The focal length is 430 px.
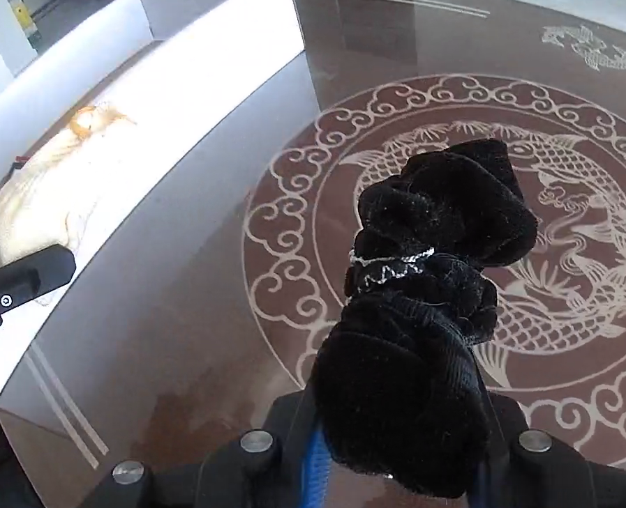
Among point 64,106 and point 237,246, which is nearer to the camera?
point 237,246

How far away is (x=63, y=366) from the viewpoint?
306 mm

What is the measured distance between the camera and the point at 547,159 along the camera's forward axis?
29.8 cm

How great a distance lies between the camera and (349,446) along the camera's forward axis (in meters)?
0.091

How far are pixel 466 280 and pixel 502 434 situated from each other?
5.4 cm

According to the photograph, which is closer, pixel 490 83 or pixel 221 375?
pixel 221 375

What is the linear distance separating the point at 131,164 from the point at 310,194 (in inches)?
6.22

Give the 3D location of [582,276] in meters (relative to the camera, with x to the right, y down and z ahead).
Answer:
(0.173, 0.016, 0.239)

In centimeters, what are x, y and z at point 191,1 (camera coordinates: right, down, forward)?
(-17.5, -32.8, 48.4)

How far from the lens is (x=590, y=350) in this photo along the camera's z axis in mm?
212

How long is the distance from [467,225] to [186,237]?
0.264 metres

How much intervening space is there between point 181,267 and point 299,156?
13.6 centimetres

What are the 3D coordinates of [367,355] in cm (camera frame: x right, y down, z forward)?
(1.2, 2.2, 9.2)

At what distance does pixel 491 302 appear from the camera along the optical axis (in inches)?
4.93

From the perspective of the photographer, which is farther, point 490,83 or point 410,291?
point 490,83

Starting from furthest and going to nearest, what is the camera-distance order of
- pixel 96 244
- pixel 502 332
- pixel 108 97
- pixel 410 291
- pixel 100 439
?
pixel 96 244
pixel 108 97
pixel 100 439
pixel 502 332
pixel 410 291

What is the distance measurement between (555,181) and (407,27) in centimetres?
29.0

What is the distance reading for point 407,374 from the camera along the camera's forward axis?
0.088m

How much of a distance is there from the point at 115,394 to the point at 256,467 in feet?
0.839

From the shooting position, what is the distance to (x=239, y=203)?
350mm

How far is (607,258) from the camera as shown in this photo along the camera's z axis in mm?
240

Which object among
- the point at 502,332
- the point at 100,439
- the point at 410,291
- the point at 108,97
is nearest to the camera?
the point at 410,291

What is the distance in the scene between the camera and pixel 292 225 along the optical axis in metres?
0.322
